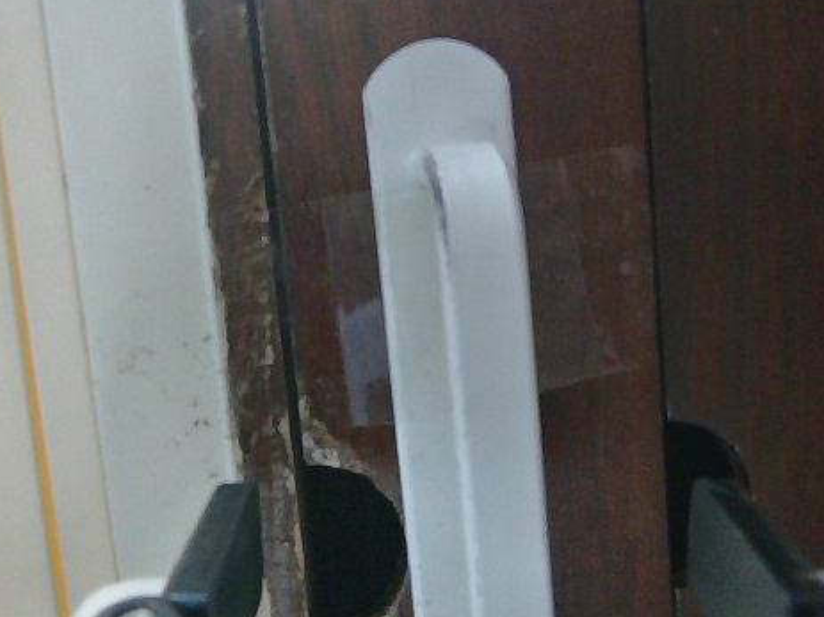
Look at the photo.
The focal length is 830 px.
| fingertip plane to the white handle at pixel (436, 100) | 2.8 centimeters |
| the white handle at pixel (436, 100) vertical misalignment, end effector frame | up by 7.3 centimeters |
